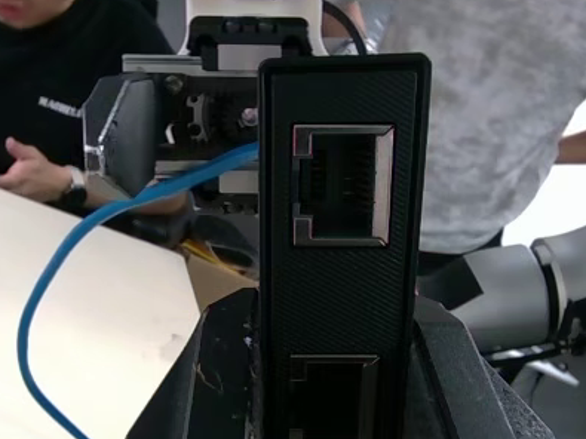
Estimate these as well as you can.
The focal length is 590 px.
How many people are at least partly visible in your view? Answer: Two people
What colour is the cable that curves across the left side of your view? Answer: Blue
Need the farther of the surface at (218,45) and the surface at (352,328) from the camera. Answer: the surface at (218,45)
I wonder if the box at (341,279) is further away from the camera than the surface at (43,36). Write 1 for yes and 0 for no. Answer: 0
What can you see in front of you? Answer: A black device with square network-style ports is held up close between dark gripper fingers, with a cable, robotic equipment, a pale table and people behind it.
